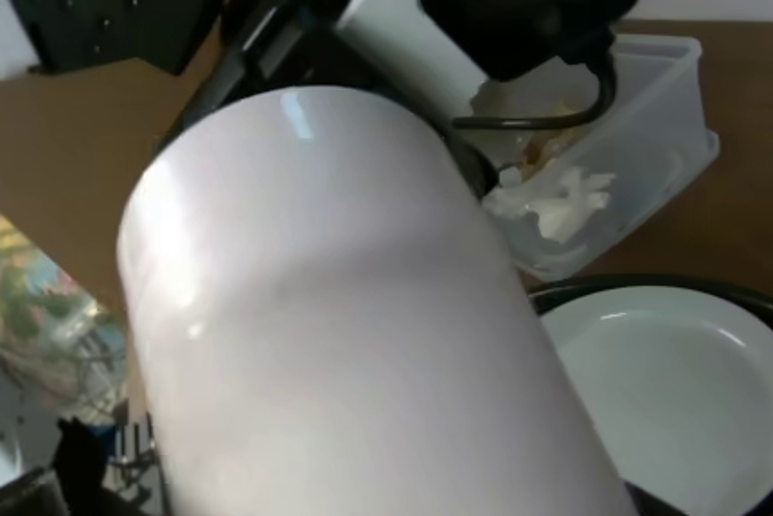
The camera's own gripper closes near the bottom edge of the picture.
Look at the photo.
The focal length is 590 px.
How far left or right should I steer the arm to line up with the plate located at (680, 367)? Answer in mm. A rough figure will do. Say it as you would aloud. Right two hundred twenty-seven millimetres.
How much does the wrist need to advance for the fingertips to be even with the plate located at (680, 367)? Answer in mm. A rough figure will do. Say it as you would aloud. Two hundred forty-six millimetres.
